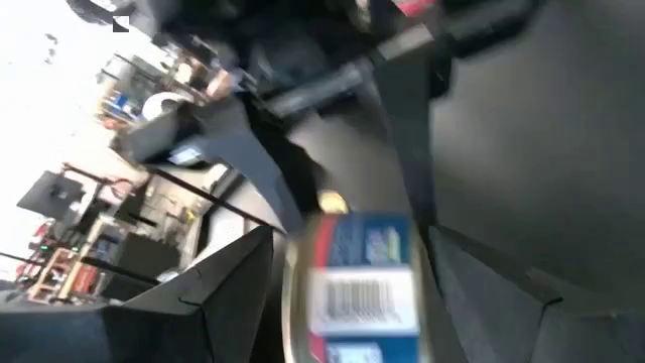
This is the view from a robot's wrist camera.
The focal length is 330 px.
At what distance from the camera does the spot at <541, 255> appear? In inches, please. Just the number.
7.5
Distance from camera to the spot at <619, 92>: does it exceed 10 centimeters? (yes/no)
Yes.
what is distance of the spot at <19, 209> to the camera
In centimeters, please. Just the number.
325.1
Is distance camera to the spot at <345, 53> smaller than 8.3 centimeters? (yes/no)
No.
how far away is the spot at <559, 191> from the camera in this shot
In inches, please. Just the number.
7.9
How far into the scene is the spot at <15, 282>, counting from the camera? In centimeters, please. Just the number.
315.5
